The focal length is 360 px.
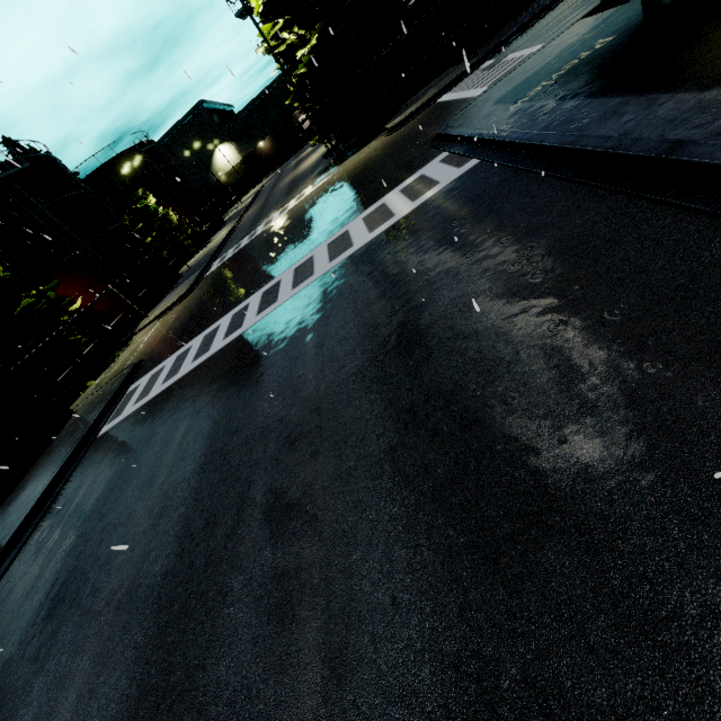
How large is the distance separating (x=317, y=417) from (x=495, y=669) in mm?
3670

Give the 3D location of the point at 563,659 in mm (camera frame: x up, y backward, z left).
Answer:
(-1828, -2203, -1243)

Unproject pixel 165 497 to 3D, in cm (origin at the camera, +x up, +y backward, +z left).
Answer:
(-249, -657, 356)

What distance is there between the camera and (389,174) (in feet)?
44.4

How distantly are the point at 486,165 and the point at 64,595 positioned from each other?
12061 mm

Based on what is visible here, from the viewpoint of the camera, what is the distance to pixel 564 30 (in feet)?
38.0

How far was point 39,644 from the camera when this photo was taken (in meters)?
5.67

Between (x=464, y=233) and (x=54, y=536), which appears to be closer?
(x=464, y=233)

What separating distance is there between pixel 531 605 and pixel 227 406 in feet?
21.8

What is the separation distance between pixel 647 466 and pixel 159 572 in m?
6.00

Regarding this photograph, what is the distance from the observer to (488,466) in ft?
10.9

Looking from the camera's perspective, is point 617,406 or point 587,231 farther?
point 587,231

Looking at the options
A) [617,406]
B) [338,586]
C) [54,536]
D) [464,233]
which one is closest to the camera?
[617,406]

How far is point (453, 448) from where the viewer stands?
3.69 meters

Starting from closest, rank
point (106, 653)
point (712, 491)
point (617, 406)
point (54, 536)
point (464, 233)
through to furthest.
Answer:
point (712, 491) < point (617, 406) < point (106, 653) < point (464, 233) < point (54, 536)

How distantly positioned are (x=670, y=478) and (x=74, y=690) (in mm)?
6923

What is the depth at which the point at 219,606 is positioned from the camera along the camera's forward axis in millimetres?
4074

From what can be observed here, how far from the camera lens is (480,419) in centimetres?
374

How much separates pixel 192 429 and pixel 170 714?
205 inches

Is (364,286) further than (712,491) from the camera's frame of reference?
Yes

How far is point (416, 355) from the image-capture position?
5.10 metres

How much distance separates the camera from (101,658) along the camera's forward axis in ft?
15.2

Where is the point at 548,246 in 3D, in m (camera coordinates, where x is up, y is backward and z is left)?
(1.60, -5.04, -2.62)
